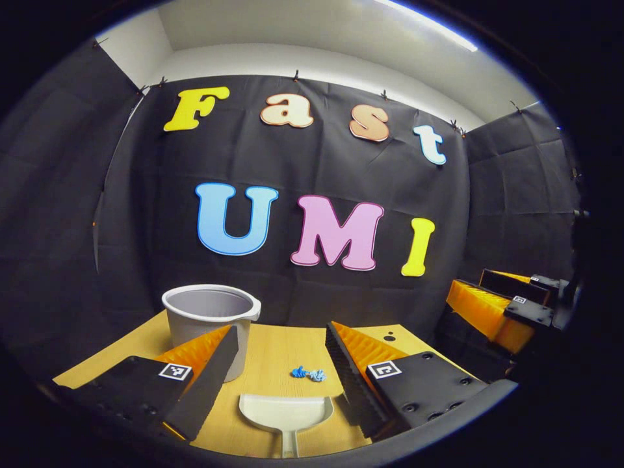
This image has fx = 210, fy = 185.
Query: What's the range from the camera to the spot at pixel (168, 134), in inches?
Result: 24.9 inches
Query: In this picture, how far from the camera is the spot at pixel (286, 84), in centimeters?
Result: 68.1 centimeters
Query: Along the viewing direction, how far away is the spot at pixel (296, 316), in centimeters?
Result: 76.1 centimeters
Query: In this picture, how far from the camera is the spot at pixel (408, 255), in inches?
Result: 31.2 inches
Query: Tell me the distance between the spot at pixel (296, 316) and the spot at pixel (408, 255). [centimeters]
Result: 52.9 centimeters
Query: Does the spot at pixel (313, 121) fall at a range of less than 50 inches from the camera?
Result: Yes
